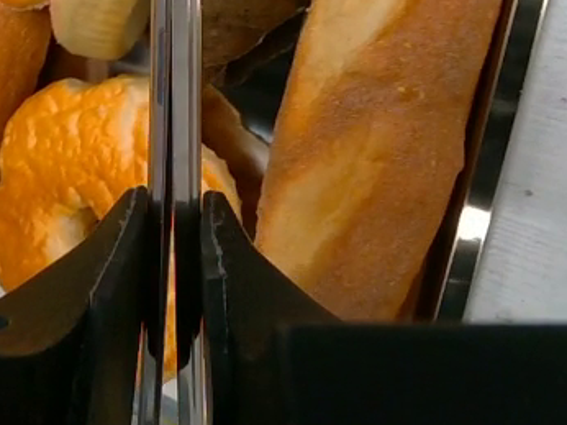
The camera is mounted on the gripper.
With pixel columns counted from the left edge, is the doughnut at pixel (x=72, y=179)'s column minus the centre column negative or positive?
=> Negative.
To push the doughnut at pixel (x=72, y=179) off the farther of the photo's left and right edges, which side of it do I poke, left or right?
=> Left.
